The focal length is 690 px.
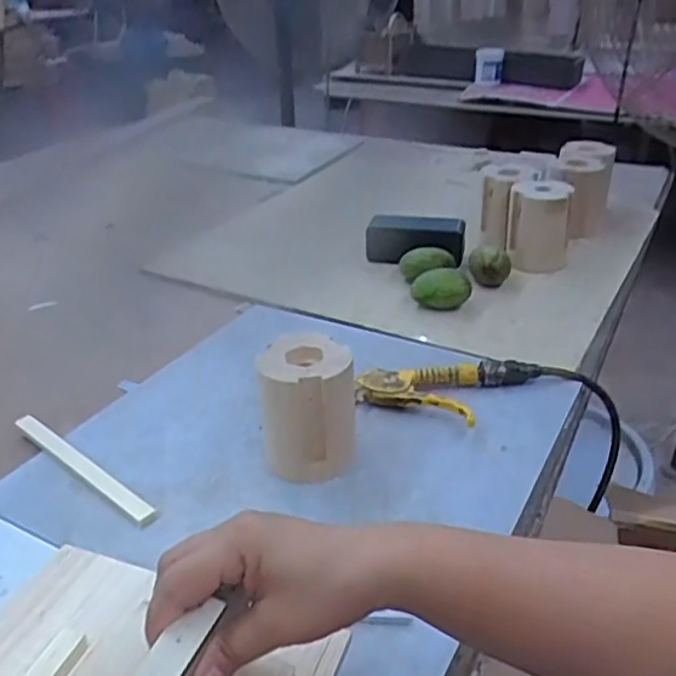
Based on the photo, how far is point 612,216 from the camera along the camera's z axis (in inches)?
40.72

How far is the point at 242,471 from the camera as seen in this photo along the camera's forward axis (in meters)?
0.582

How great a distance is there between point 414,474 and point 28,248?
29.54 inches

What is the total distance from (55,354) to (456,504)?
51.1cm

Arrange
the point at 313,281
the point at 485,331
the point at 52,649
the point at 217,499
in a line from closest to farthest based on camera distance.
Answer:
the point at 52,649 → the point at 217,499 → the point at 485,331 → the point at 313,281

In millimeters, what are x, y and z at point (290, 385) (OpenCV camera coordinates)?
(-36, 36, 525)

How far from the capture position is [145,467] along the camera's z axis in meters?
0.591

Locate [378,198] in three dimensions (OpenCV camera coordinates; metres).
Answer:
(0.077, -0.267, 1.313)

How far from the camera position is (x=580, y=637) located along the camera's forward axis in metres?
0.319

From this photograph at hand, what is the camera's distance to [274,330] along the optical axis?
79.6cm

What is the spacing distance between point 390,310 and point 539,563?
528 mm

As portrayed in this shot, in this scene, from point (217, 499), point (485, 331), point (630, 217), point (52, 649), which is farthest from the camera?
point (630, 217)

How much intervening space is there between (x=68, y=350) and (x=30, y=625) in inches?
17.65

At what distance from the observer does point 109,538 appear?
52.2cm

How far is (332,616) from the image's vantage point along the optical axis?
312 millimetres

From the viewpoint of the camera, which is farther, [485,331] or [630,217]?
[630,217]

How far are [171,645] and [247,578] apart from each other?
0.042 m

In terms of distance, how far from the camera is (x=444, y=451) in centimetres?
59.6

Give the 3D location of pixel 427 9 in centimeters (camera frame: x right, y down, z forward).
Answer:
(33.3, -122.9, 257.3)

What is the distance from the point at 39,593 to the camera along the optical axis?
0.441m

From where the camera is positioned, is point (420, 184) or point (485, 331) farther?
point (420, 184)

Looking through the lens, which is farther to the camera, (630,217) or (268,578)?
(630,217)

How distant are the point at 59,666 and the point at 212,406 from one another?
0.307 metres
